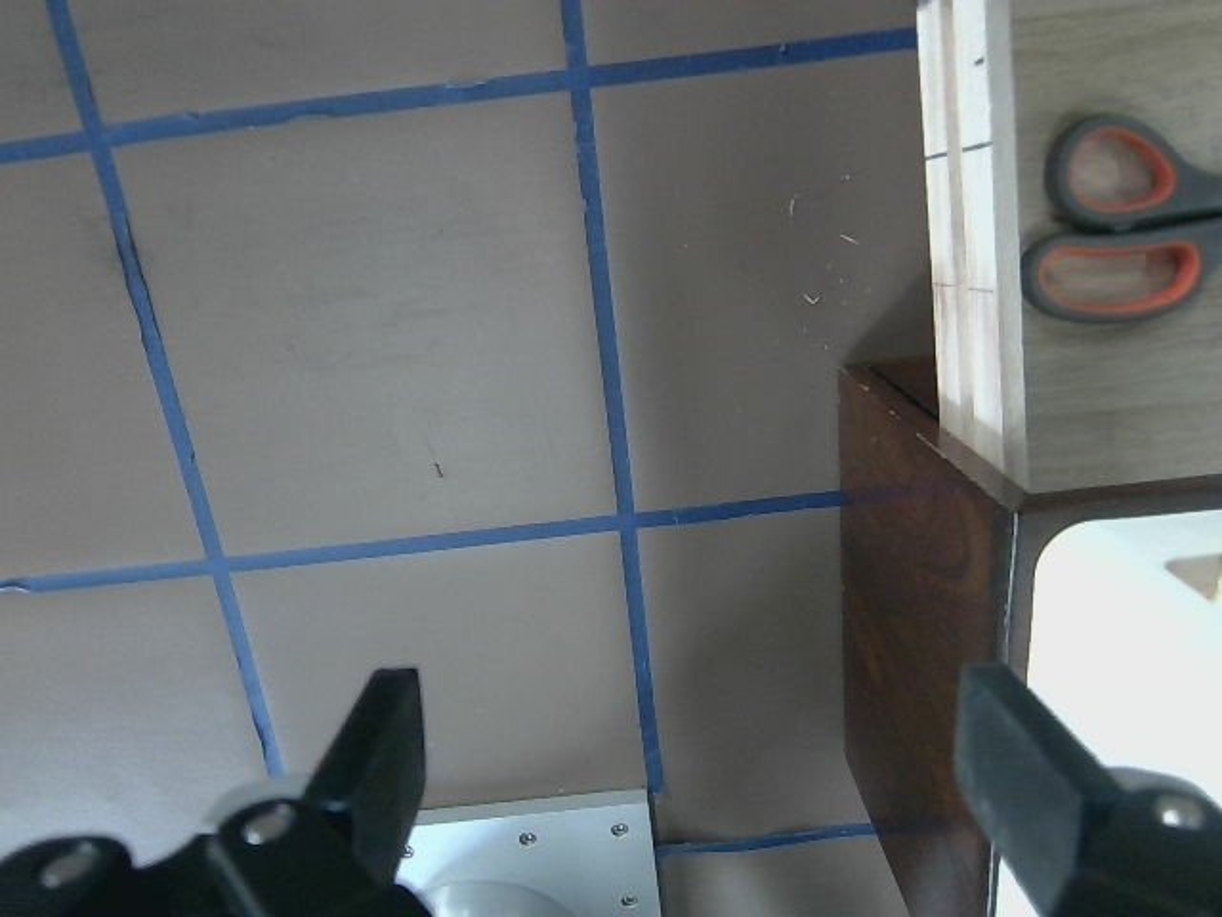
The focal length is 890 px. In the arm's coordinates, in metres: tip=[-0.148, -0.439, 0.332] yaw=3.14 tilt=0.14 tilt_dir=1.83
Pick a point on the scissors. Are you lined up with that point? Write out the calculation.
Scissors: pixel (1116, 220)
Going straight down, the gripper lands at: (638, 320)
Offset right in the image ~ 0.176 m
Offset up in the image ~ 0.057 m
Image right, in the arm's axes = (cos(yaw), sin(yaw)) = (cos(3.14), sin(3.14)) = (-1.000, 0.002)
Image up, in the arm's axes = (-sin(yaw), cos(yaw)) = (-0.002, -1.000)
Move = offset right * image right + offset up * image up = 0.176 * (-1.000, 0.002) + 0.057 * (-0.002, -1.000) = (-0.176, -0.057) m
Target = tip + move = (-0.148, -0.439) + (-0.176, -0.057) = (-0.324, -0.496) m
Length of the move = sqrt((-0.176)**2 + (-0.057)**2) = 0.185 m
Lined up (within 0.02 m)? 0.185 >= 0.02, so no
